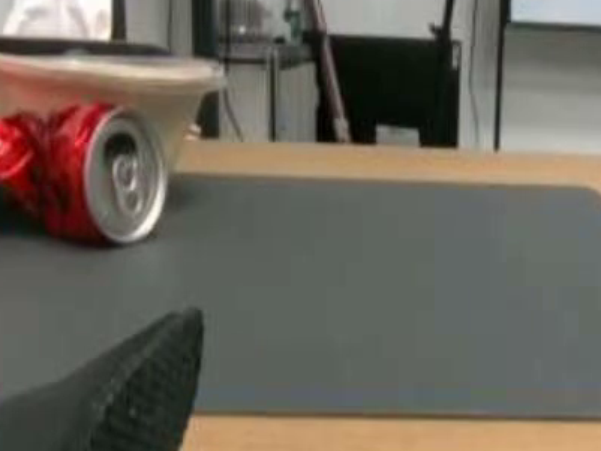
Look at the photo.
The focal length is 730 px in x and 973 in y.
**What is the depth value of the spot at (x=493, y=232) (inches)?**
17.0 in

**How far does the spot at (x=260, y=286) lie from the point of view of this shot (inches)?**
13.4 in

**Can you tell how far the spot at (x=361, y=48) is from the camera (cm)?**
288.3 cm

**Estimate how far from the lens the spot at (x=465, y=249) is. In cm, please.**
40.3 cm

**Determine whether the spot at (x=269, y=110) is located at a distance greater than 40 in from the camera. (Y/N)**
Y

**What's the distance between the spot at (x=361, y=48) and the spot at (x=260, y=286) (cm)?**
261.0 cm

